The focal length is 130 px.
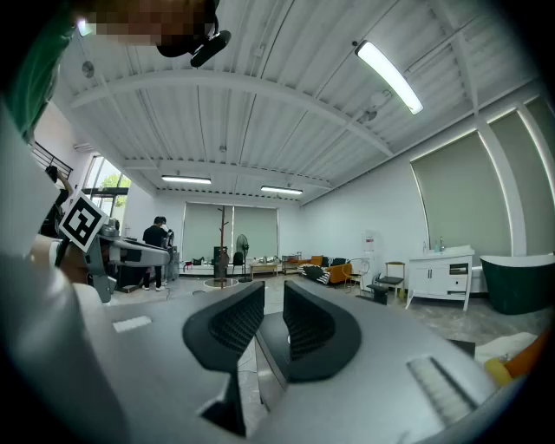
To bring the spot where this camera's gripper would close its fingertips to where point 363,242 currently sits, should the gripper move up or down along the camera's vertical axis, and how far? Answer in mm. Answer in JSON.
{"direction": "down", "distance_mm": 487}

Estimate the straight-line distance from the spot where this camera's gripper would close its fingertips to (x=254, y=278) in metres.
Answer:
4.156

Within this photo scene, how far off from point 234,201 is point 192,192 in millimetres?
1497

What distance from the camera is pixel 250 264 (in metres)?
4.084

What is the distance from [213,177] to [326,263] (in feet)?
13.022

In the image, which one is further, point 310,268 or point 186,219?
point 186,219

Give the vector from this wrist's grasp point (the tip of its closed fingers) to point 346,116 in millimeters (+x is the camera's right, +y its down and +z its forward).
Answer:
(1024, -1467, 1340)

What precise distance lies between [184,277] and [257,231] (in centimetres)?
288.5

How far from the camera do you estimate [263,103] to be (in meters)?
1.383

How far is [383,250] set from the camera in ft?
7.334

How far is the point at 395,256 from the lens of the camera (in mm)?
1994

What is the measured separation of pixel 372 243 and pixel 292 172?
2425 millimetres

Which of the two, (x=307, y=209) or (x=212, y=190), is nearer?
(x=212, y=190)

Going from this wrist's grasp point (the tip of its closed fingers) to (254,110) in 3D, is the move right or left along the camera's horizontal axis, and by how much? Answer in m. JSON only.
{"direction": "left", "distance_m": 0.256}

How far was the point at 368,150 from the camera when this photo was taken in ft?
7.056

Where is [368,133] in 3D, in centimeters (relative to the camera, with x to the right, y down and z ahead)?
(150.4, -133.3, 160.9)

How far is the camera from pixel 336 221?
3557 millimetres

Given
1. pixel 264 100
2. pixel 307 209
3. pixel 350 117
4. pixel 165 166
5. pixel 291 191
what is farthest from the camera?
pixel 307 209

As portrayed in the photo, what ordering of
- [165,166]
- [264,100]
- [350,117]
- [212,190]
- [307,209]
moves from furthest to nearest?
[307,209]
[212,190]
[165,166]
[350,117]
[264,100]

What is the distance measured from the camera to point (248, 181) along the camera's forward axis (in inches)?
140.09

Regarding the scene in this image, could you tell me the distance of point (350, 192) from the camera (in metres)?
3.154

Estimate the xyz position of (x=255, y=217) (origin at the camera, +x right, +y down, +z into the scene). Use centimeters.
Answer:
(-68.3, 0.3, 477.9)

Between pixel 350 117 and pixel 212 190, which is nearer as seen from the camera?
pixel 350 117

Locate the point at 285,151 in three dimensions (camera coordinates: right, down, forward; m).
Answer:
(0.224, -1.260, 2.361)

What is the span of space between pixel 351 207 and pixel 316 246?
1808mm

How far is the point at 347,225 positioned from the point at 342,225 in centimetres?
17.1

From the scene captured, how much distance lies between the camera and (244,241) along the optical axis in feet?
12.643
